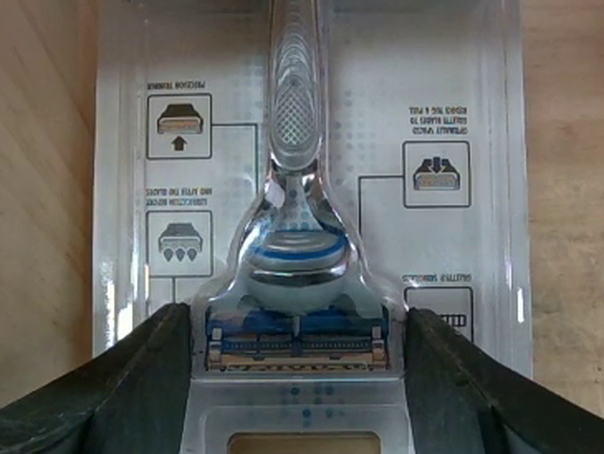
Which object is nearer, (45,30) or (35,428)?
(35,428)

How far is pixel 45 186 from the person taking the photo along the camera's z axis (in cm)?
14.0

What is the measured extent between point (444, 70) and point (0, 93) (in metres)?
0.089

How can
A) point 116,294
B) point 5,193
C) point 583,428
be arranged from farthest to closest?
1. point 116,294
2. point 5,193
3. point 583,428

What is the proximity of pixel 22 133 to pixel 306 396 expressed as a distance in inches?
3.22

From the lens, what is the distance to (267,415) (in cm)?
14.6

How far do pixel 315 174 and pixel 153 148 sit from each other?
0.035 meters

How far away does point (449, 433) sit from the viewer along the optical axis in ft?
0.335

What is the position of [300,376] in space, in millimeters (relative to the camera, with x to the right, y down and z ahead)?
(0, 33, 144)

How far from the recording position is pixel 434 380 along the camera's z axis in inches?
4.48

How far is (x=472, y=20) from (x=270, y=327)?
0.078m

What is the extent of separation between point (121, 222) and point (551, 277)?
11.2 centimetres

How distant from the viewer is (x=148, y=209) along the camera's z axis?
141mm

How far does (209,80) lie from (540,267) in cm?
10.1

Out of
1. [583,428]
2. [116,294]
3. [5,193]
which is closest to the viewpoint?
[583,428]

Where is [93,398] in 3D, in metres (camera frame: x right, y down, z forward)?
(-0.029, 0.024, 0.091)

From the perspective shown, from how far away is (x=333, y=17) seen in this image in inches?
5.42

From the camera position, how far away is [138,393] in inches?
4.12

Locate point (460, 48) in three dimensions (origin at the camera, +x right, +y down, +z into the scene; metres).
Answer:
(0.033, -0.038, 0.138)

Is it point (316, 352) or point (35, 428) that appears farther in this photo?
point (316, 352)

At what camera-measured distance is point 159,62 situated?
137 mm

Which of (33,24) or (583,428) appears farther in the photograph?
(33,24)

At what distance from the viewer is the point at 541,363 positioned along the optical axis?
0.538ft
